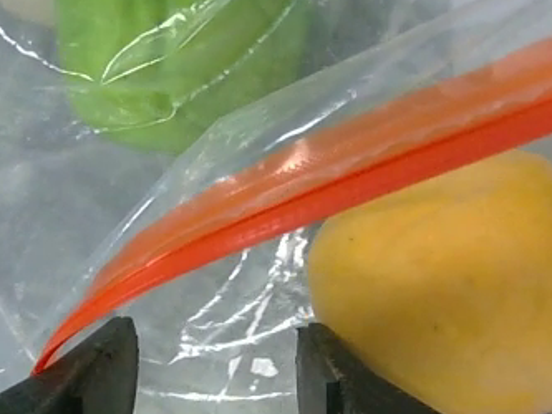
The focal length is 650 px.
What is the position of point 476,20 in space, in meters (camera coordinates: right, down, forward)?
(0.052, -0.048, 0.176)

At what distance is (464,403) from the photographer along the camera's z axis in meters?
0.130

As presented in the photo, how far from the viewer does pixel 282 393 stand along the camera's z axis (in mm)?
199

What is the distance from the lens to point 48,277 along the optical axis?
0.240 meters

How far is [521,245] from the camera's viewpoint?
127 millimetres

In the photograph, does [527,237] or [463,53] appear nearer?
[527,237]

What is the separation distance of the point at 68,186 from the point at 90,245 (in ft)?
0.078

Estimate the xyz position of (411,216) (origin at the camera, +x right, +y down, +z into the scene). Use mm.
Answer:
(27, 2, 132)

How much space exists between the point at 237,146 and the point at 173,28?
0.039 meters

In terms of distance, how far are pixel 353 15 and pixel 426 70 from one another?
0.088ft

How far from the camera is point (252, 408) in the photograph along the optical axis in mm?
204

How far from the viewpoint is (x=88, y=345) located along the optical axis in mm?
122

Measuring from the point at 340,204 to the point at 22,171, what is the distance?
166mm

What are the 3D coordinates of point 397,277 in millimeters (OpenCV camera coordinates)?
(24, 14, 131)

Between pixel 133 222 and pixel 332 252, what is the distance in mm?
104

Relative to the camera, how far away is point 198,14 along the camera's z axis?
0.178 meters

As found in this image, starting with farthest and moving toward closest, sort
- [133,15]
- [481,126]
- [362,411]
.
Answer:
[133,15]
[481,126]
[362,411]

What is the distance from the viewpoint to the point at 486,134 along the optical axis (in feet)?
0.385

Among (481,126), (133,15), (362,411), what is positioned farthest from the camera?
(133,15)

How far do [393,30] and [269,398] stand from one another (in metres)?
0.115

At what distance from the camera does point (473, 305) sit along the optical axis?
0.127 meters

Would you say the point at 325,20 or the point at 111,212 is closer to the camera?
the point at 325,20

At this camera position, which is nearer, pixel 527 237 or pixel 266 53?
pixel 527 237
